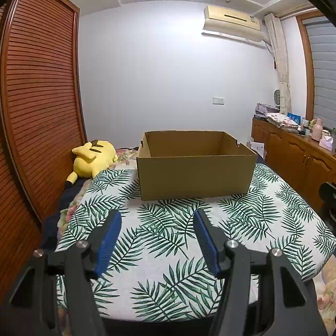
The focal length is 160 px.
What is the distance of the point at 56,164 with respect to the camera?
771mm

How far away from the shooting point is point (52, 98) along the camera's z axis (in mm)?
692

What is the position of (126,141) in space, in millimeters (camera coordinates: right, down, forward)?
(-598, -391, 2227)

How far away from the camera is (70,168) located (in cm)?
94.2

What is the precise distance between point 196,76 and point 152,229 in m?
2.088

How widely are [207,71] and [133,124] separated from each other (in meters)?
1.275

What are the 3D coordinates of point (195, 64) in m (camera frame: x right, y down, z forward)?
(0.392, -1.377, 1.776)

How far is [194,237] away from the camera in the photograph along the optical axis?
0.301 meters

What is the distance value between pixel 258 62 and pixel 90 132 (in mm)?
2782

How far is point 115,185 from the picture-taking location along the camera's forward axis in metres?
0.474

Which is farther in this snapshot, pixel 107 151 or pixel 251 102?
pixel 251 102

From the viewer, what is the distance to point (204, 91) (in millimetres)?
1953

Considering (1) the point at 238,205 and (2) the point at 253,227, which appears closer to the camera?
(2) the point at 253,227

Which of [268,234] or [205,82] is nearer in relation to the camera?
[268,234]

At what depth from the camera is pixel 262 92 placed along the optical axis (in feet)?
6.353

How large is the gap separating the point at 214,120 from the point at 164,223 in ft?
6.890

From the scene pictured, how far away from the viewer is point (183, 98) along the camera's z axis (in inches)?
78.43

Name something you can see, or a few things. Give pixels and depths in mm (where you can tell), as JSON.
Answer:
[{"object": "slatted wooden wardrobe", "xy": [17, 129]}, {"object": "leaf-print cloth", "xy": [167, 248], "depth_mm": 277}, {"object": "yellow plush toy", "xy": [93, 158], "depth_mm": 953}, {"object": "open brown cardboard box", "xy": [195, 175], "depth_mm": 384}]
